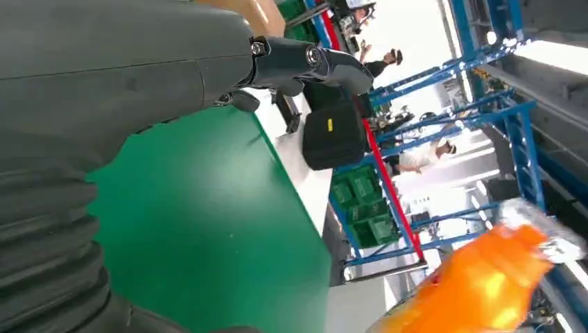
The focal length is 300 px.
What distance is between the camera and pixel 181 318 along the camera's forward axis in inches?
14.58

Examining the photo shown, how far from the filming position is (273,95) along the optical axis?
31.81 inches
